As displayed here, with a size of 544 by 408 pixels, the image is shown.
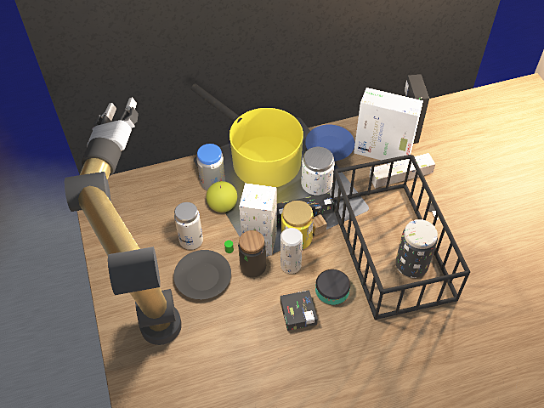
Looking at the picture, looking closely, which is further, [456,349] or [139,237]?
[139,237]

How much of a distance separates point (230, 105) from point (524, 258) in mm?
1063

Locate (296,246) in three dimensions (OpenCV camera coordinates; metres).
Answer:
(0.057, 0.100, 1.608)

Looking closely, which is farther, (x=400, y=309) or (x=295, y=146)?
(x=295, y=146)

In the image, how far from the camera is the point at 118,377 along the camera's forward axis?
154.9cm

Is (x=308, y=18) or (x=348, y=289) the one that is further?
(x=308, y=18)

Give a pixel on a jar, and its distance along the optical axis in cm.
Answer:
(317, 171), 177.4 cm

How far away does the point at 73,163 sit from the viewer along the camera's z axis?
119.65 inches

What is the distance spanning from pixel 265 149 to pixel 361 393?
29.84 inches

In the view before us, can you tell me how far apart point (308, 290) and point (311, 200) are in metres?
0.264

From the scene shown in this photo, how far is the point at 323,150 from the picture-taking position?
1.805 metres

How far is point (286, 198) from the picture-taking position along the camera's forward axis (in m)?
1.852

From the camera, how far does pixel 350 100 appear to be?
2.439 m

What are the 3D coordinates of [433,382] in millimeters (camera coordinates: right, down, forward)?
(365, 403, 1536)

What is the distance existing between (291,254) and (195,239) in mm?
258

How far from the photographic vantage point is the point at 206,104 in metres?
2.238

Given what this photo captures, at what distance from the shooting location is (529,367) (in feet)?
5.100

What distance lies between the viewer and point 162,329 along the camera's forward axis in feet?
5.179
